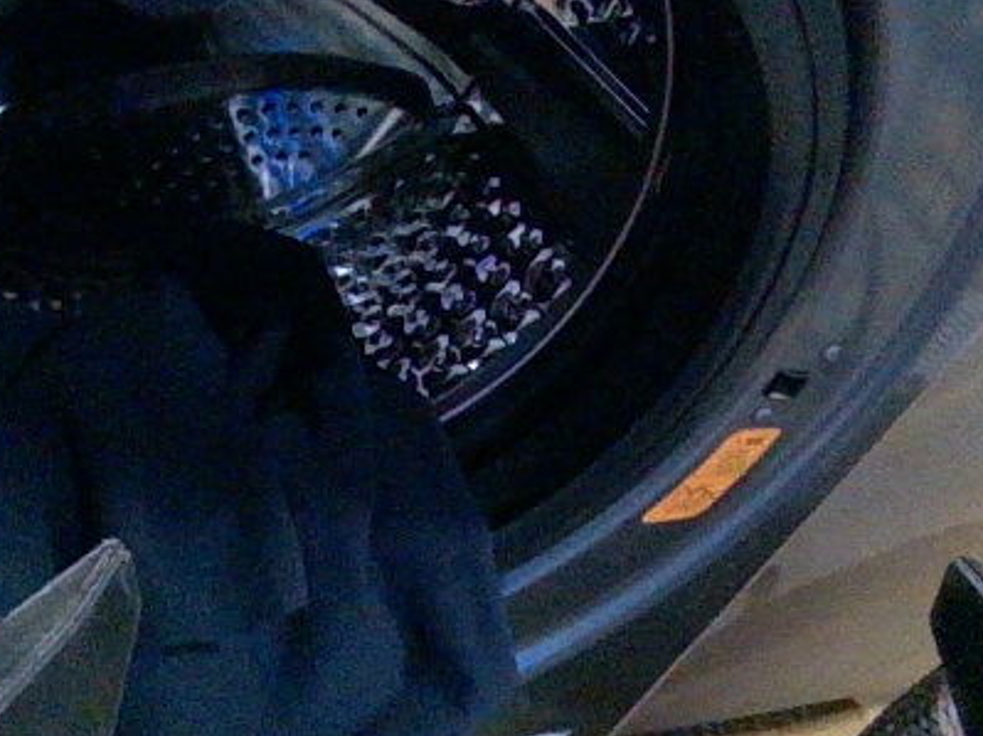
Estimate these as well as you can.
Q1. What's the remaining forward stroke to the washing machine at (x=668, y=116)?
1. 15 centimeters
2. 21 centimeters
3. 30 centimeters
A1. 3.

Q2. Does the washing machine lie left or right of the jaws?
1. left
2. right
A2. 2.

